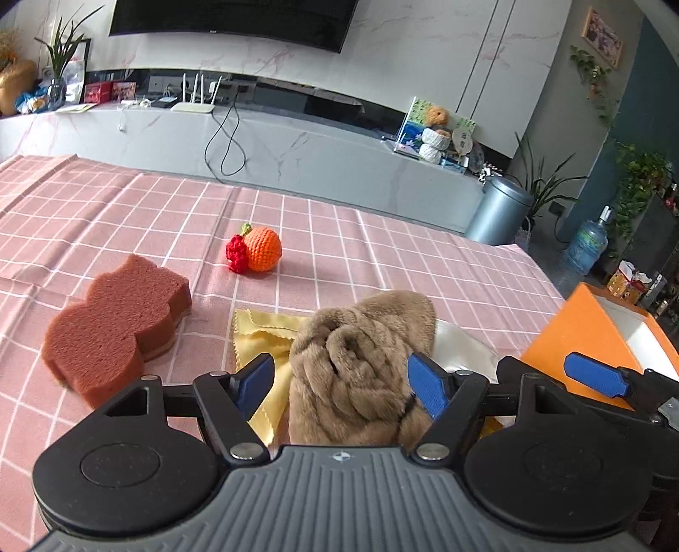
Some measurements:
1. Depth check: is pixel [130, 93] in front of pixel [388, 240] from the camera's point of view? Return a boolean.
false
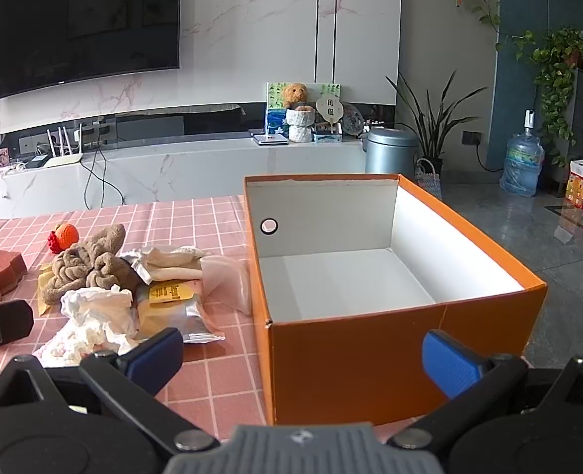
2. Depth check: is pixel [406, 37] in front of pixel [6, 209] from the camera's point of view? Return a boolean.
false
